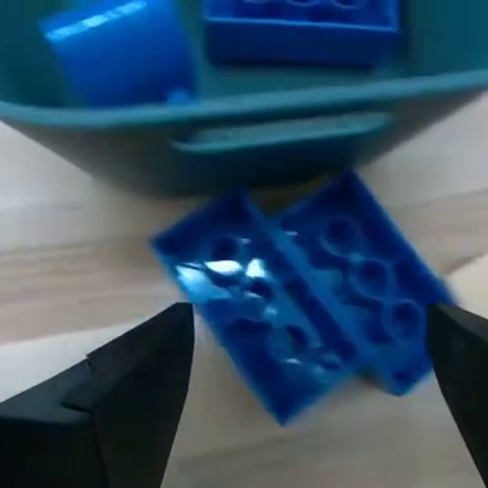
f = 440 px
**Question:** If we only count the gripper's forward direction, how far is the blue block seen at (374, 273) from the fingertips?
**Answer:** 30 millimetres.

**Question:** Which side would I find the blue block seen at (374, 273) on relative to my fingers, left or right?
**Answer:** Right.

